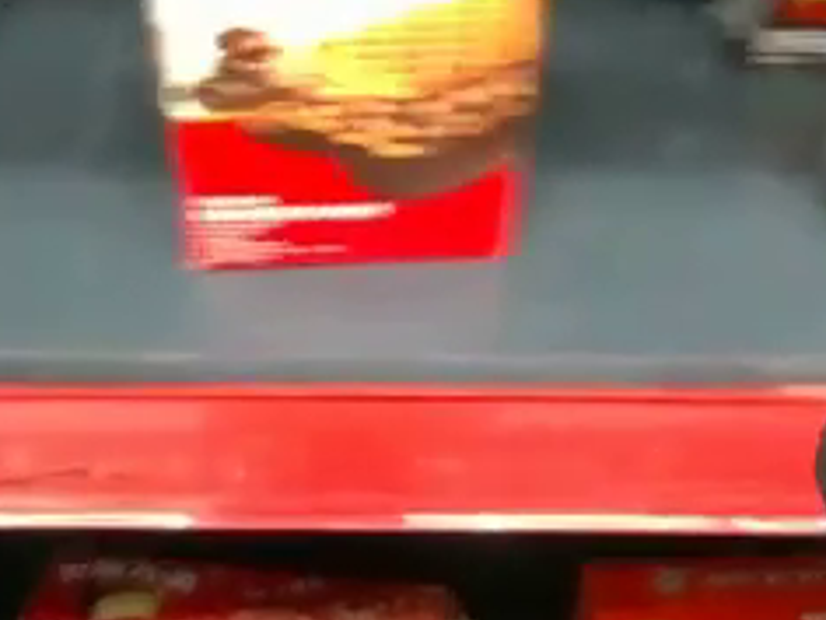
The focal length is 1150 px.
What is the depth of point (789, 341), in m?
0.330
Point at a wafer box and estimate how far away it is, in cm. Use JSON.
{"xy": [348, 29], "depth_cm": 32.8}
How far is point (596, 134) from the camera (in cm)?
43.7
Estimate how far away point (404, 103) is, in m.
0.345
